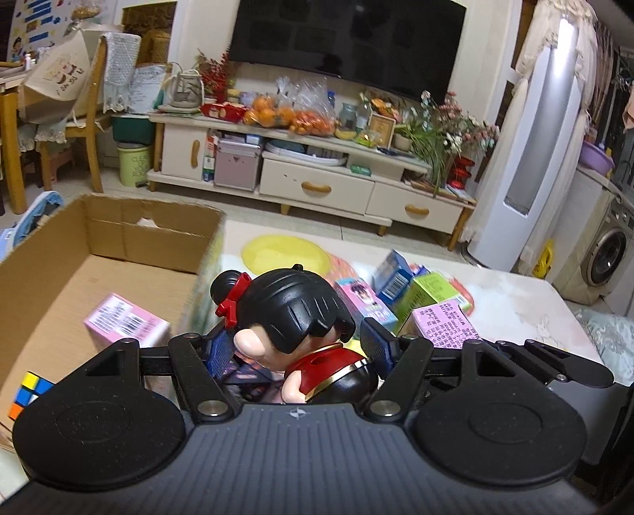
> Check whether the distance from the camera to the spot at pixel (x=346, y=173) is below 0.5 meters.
No
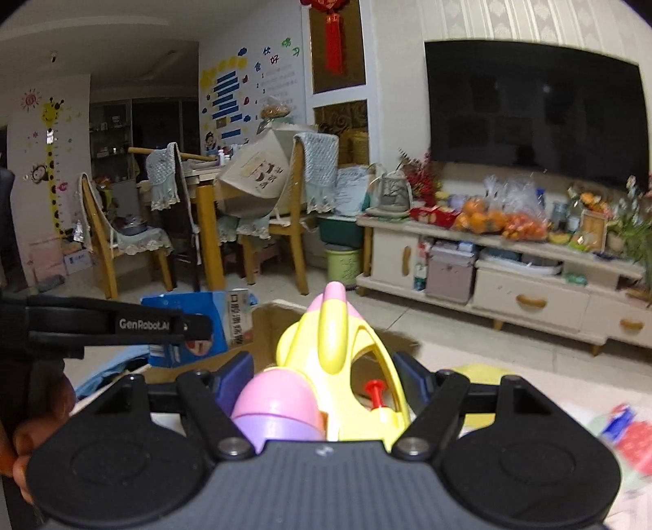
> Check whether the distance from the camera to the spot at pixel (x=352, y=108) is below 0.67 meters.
No
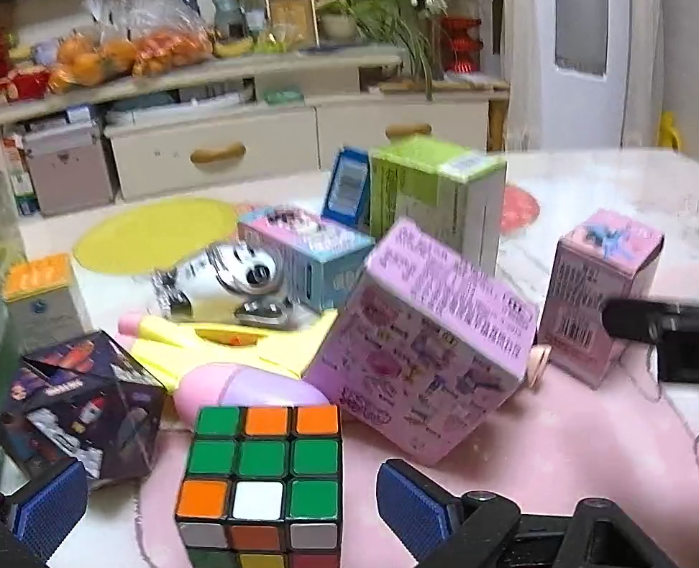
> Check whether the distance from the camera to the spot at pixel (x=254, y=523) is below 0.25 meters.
Yes
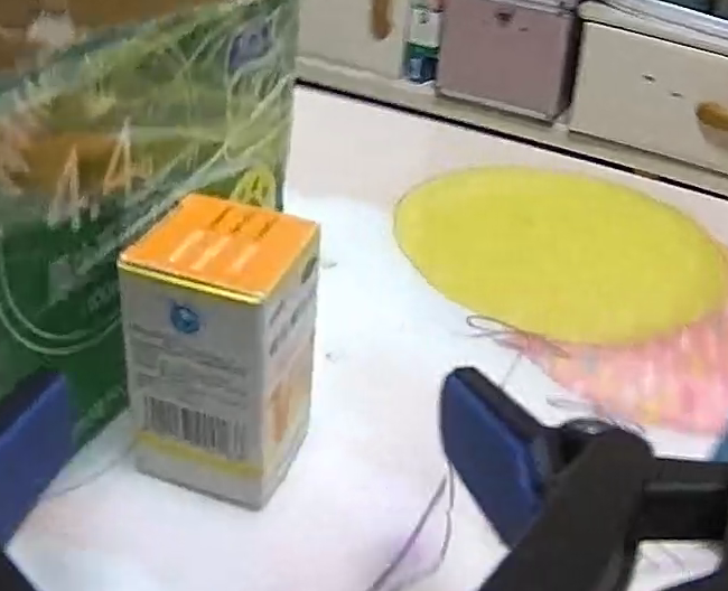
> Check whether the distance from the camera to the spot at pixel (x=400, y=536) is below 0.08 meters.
No
